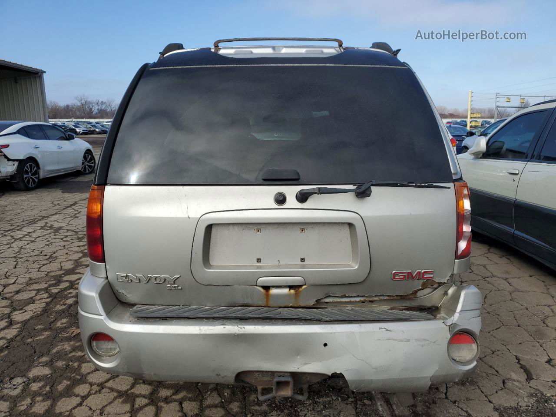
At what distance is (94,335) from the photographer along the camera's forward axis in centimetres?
193

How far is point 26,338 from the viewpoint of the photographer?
3119mm

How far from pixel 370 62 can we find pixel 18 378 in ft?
9.21

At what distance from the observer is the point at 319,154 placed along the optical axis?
198 cm

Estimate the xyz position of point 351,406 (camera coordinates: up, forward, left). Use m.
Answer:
(-1.10, 2.36, -0.41)

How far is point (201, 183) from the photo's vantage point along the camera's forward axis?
6.34 feet

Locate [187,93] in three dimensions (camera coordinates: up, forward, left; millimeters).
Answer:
(571, 2113, 448)

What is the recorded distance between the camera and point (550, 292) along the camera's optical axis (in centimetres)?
393

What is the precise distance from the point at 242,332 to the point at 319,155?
2.84ft

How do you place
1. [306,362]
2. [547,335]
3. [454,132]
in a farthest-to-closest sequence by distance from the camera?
[454,132]
[547,335]
[306,362]

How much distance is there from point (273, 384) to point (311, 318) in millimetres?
337

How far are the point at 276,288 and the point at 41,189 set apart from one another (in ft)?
32.3

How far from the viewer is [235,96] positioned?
2.12 m

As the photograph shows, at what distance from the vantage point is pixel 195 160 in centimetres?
197

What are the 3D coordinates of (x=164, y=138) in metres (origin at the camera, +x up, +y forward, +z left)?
(0.33, 2.01, 0.54)

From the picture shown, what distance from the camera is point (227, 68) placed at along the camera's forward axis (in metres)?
2.20

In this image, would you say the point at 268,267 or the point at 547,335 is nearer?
the point at 268,267

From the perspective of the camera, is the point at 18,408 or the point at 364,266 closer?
the point at 364,266

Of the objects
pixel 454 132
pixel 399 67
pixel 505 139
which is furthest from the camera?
pixel 454 132

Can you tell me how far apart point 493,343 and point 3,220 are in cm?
718

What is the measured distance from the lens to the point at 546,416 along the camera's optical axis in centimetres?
225

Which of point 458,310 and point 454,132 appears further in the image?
point 454,132

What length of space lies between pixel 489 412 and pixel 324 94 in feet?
6.30
